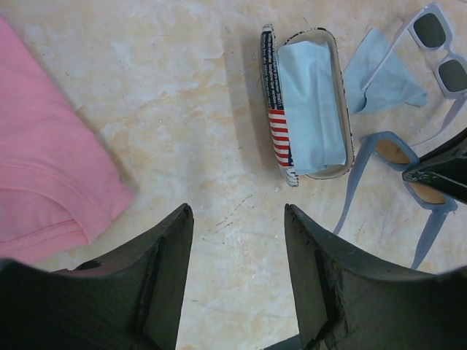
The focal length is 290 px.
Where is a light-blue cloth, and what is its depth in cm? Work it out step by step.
Position in the image: (392, 87)
Opposite edges: (377, 29), (388, 109)
Size in the image = √((388 − 377)² + (109 − 29)²) = 81 px
Real size ≈ 11.2 cm
Distance from the camera = focal length × real size / size in the image = 290 × 11.2 / 81 = 40.1 cm
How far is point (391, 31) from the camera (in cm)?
39.8
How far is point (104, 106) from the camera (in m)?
0.247
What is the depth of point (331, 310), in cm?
7.4
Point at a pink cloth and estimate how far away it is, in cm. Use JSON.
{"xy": [62, 191], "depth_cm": 21.5}
